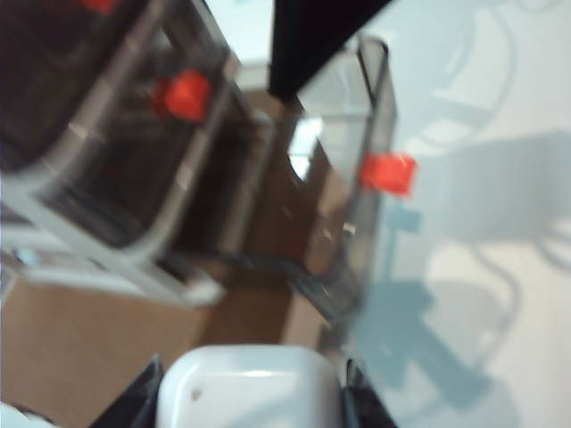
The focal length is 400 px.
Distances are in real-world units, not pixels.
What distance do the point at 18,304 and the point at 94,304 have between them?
0.222 ft

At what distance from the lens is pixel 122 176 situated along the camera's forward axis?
0.170 meters

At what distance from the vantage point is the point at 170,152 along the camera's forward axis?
0.620 ft

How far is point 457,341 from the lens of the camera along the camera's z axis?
0.246m

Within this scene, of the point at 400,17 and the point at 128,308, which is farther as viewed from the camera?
the point at 400,17

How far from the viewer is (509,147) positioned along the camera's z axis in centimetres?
30.2

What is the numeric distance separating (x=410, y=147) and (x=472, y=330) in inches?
6.11

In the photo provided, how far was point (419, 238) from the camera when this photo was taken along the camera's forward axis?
29.0 centimetres

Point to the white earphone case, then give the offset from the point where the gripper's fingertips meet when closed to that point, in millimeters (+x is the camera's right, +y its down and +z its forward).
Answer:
[250, 393], offset (0, 0, -9)

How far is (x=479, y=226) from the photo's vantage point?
0.913 feet

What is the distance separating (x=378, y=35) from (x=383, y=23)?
20 mm

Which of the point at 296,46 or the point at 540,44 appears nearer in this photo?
the point at 296,46

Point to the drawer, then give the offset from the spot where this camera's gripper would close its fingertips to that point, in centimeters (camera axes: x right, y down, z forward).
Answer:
(117, 168), offset (-6.3, -5.7, 7.3)

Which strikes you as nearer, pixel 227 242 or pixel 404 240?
pixel 227 242

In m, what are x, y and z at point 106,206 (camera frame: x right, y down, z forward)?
(-0.075, -0.003, 0.163)

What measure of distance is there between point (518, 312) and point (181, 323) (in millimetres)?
195

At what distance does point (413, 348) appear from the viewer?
0.830ft

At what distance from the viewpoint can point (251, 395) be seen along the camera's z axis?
0.280 ft

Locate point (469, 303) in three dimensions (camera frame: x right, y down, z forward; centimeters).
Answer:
(11.0, 5.5, 25.5)
